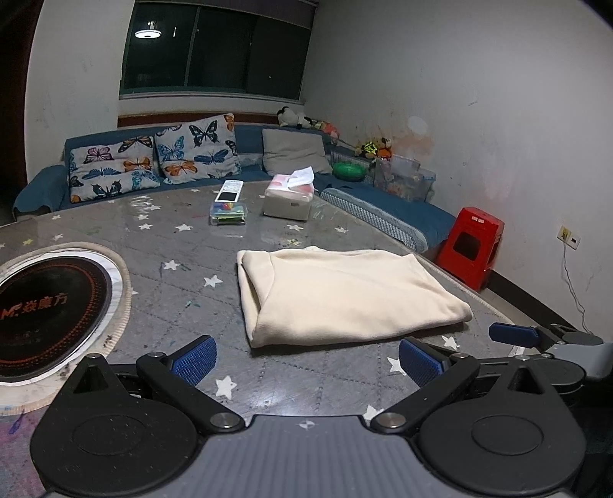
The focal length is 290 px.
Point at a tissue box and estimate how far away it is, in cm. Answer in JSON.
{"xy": [282, 201], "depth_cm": 51.4}
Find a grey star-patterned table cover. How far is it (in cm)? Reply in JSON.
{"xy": [179, 260], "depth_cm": 36.0}
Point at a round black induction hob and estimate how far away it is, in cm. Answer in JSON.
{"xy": [77, 287], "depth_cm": 27.5}
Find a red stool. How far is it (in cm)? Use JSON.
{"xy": [469, 251], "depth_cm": 158.7}
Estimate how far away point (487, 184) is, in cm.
166.7
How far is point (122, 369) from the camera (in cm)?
8.3
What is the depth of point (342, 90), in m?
2.471
